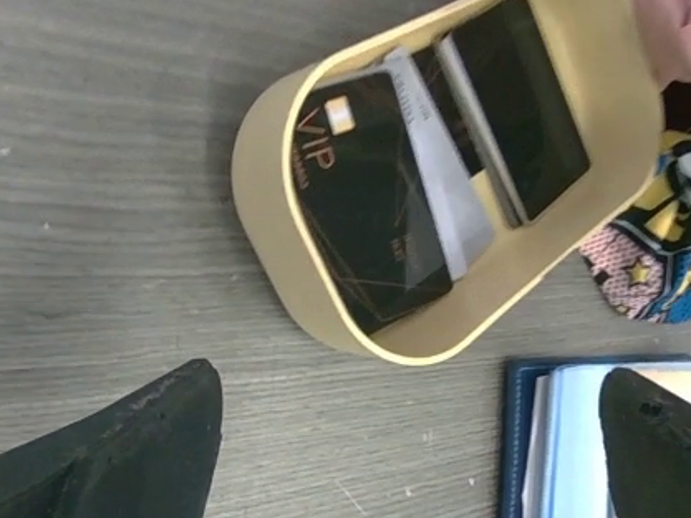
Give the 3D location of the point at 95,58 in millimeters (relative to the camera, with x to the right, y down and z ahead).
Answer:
(-71, -57, 216)

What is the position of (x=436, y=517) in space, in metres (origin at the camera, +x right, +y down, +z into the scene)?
(0.038, 0.106, 0.285)

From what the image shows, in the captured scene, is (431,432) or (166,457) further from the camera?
(431,432)

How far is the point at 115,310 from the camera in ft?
0.713

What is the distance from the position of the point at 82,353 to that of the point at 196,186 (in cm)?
6.1

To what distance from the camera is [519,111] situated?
0.298 m

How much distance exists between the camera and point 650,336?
371 millimetres

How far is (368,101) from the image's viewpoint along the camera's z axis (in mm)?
253

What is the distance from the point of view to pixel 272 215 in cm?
21.4

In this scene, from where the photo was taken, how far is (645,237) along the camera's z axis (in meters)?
0.329

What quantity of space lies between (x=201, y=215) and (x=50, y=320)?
2.13 inches

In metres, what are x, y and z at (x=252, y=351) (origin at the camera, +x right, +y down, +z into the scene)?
(-0.030, 0.031, 0.241)

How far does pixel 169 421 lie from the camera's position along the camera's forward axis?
121 mm

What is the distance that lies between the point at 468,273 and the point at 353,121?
7.8cm

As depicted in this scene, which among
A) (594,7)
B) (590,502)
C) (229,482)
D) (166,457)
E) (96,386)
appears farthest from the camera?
(590,502)

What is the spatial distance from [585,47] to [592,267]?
0.337 ft

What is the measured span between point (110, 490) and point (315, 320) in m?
0.132

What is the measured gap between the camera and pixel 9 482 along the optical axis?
0.287ft

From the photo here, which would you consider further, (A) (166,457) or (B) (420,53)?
(B) (420,53)

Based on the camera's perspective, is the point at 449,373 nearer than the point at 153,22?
No

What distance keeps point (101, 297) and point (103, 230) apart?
19 mm

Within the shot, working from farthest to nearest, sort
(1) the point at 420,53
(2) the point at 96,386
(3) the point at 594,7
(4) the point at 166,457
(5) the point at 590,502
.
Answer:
(5) the point at 590,502 → (3) the point at 594,7 → (1) the point at 420,53 → (2) the point at 96,386 → (4) the point at 166,457

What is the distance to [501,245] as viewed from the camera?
11.58 inches
